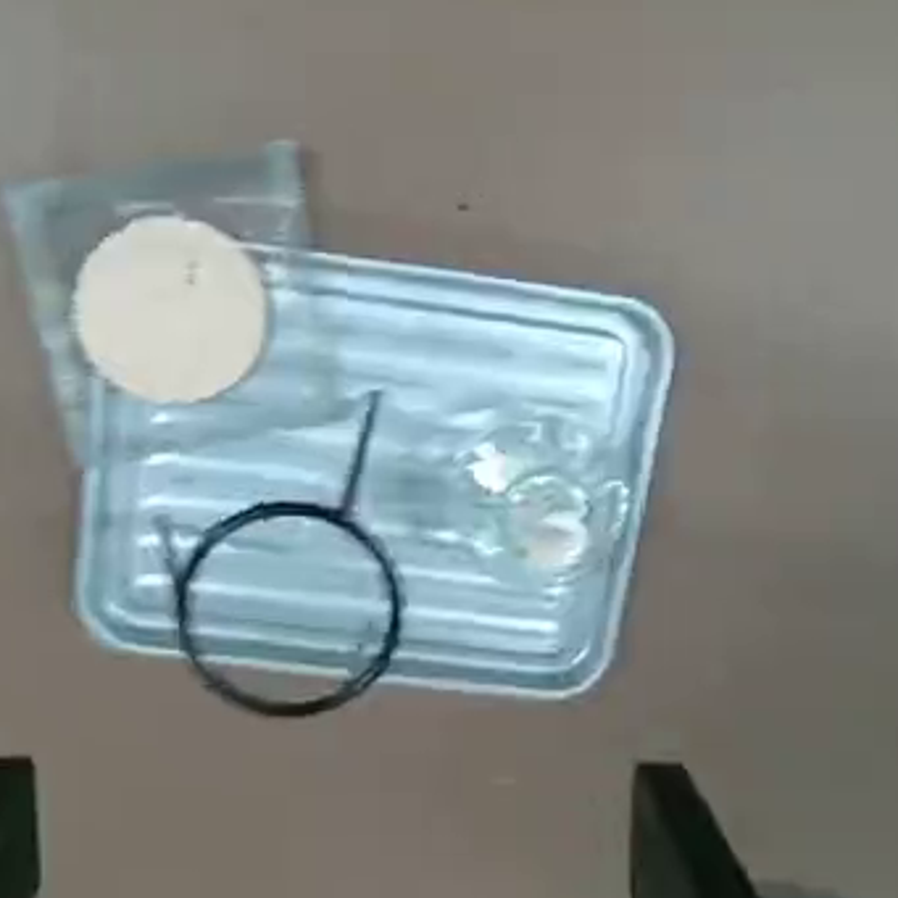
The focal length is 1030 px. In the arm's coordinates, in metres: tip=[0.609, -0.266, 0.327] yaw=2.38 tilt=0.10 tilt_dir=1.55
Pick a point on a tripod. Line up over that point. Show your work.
Tripod: pixel (285, 604)
Going straight down, the gripper lands at: (342, 416)
Error right in the picture ≈ -0.029 m
Error up in the picture ≈ -0.093 m
Picture right, in the arm's axes = (cos(yaw), sin(yaw)) = (cos(2.38), sin(2.38)) = (-0.724, 0.690)
Picture up, in the arm's axes = (-sin(yaw), cos(yaw)) = (-0.690, -0.724)
Move = error right * picture right + error up * picture up = -0.029 * (-0.724, 0.690) + (-0.093) * (-0.690, -0.724) = (0.085, 0.047) m
New position = tip + move = (0.609, -0.266) + (0.085, 0.047) = (0.694, -0.219) m
Length of the move = sqrt(0.085^2 + 0.047^2) = 0.097 m
Already lined up (within 0.02 m)? 0.097 >= 0.02, so no
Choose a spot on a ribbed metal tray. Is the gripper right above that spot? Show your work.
Ribbed metal tray: pixel (588, 367)
Going straight down, the gripper lands at: (342, 416)
Error right in the picture ≈ 0.115 m
Error up in the picture ≈ 0.021 m
Picture right, in the arm's axes = (cos(yaw), sin(yaw)) = (cos(2.38), sin(2.38)) = (-0.724, 0.690)
Picture up, in the arm's axes = (-sin(yaw), cos(yaw)) = (-0.690, -0.724)
Move = error right * picture right + error up * picture up = 0.115 * (-0.724, 0.690) + 0.021 * (-0.690, -0.724) = (-0.098, 0.064) m
New position = tip + move = (0.609, -0.266) + (-0.098, 0.064) = (0.511, -0.202) m
Length of the move = sqrt((-0.098)^2 + 0.064^2) = 0.117 m
Lined up (within 0.02 m)? 0.117 >= 0.02, so no
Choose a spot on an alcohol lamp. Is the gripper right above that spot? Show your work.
Alcohol lamp: pixel (528, 493)
Going straight down, the gripper lands at: (342, 416)
Error right in the picture ≈ 0.088 m
Error up in the picture ≈ -0.039 m
Picture right, in the arm's axes = (cos(yaw), sin(yaw)) = (cos(2.38), sin(2.38)) = (-0.724, 0.690)
Picture up, in the arm's axes = (-sin(yaw), cos(yaw)) = (-0.690, -0.724)
Move = error right * picture right + error up * picture up = 0.088 * (-0.724, 0.690) + (-0.039) * (-0.690, -0.724) = (-0.037, 0.089) m
New position = tip + move = (0.609, -0.266) + (-0.037, 0.089) = (0.572, -0.177) m
Length of the move = sqrt((-0.037)^2 + 0.089^2) = 0.096 m
Lined up (within 0.02 m)? 0.096 >= 0.02, so no
